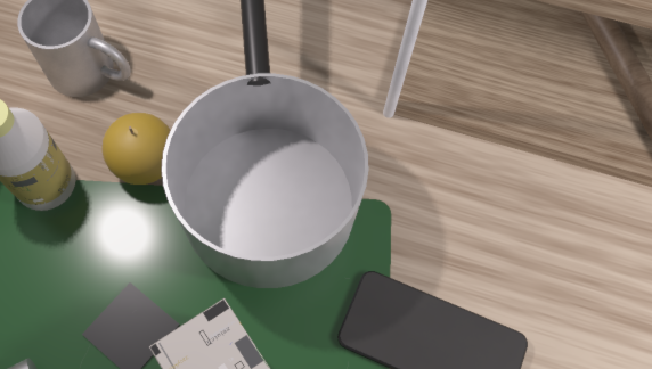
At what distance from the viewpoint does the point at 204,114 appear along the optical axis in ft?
1.97

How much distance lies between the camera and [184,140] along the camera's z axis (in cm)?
59.5

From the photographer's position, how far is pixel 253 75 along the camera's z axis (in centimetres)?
58.9

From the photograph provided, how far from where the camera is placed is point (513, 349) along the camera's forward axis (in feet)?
1.95

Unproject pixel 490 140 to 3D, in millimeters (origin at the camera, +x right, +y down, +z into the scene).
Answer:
(162, -43, 683)

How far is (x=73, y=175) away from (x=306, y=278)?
0.24 meters

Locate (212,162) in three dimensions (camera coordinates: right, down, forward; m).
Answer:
(-0.110, -0.022, 0.654)

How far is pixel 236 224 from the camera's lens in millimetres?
630

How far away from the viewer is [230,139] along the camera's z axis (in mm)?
665

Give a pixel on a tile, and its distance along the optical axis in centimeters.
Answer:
(130,329), 58.8 centimeters

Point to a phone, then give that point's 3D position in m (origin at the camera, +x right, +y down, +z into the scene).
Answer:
[429, 336], at (0.089, 0.132, 0.595)

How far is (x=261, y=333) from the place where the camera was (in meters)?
0.60

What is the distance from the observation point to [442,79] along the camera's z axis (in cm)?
69.1
